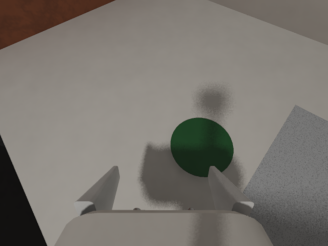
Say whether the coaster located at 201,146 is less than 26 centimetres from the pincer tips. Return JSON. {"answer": true}
